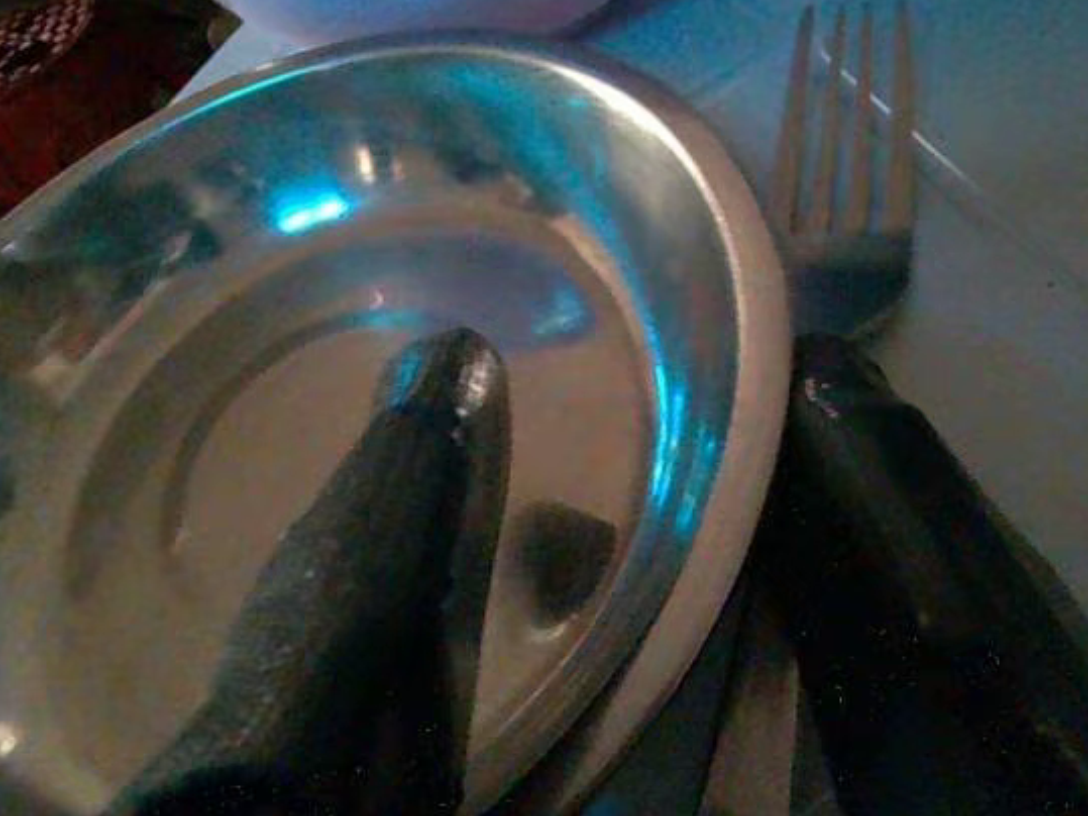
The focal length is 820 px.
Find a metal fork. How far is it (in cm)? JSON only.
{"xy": [838, 207], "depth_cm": 12.1}
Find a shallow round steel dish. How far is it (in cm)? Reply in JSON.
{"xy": [152, 354], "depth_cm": 16.1}
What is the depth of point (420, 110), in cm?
15.1
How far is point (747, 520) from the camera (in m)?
0.075
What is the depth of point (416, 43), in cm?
14.7
